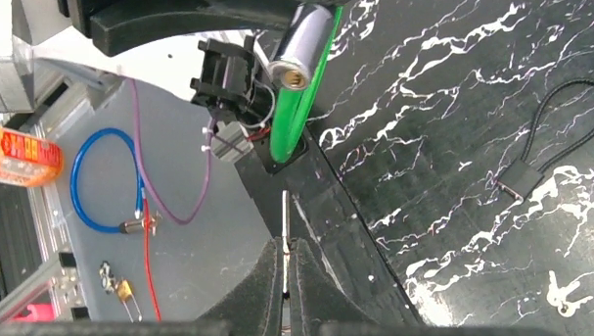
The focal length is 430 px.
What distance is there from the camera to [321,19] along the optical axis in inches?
8.30

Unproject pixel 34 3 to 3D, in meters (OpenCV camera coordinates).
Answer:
(-0.112, -0.070, 0.182)

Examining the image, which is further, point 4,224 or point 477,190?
point 4,224

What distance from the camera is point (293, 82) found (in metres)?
0.20

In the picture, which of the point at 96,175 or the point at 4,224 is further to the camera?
the point at 4,224

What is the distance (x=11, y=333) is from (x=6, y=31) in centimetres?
15.5

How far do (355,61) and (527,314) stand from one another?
1.192 ft

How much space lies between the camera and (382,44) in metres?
0.56

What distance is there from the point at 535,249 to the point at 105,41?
0.43 m

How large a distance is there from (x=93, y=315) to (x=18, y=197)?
1.97 metres

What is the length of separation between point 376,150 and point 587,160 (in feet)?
0.72

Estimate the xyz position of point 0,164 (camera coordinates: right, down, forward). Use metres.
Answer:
(-0.519, -0.007, 0.733)

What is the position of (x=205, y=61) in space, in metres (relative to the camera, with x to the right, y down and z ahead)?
(-0.106, -0.123, 0.496)

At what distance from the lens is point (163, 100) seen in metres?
0.74

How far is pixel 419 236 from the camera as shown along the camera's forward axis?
484mm

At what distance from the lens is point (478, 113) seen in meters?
0.48

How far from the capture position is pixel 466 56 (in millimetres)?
505

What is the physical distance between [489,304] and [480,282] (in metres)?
0.02

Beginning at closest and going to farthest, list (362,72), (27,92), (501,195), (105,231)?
(27,92) → (501,195) → (362,72) → (105,231)

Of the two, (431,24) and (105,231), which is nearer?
(431,24)

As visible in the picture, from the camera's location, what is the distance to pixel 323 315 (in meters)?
0.08

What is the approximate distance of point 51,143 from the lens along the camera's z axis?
2.702 ft

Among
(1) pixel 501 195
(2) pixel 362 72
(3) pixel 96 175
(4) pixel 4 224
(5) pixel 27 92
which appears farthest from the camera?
(4) pixel 4 224
